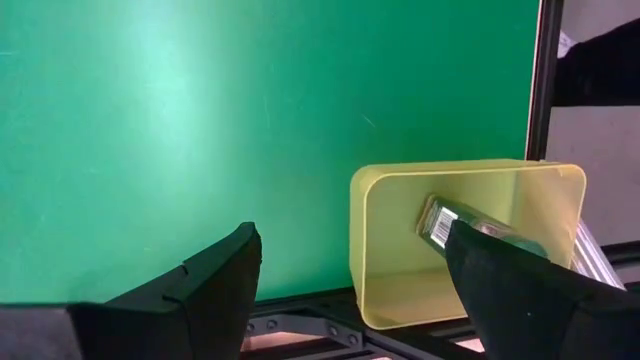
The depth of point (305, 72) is 259 millimetres.
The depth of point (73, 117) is 235 millimetres.
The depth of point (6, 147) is 232 millimetres.
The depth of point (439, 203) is 294 millimetres.
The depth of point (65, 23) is 222 millimetres.
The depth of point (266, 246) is 284 millimetres.
